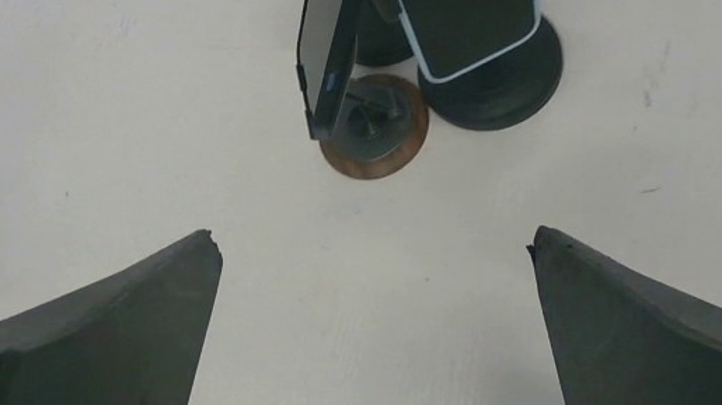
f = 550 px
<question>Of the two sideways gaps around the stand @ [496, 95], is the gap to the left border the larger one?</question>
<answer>yes</answer>
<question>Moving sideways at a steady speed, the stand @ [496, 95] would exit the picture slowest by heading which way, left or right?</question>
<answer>left</answer>
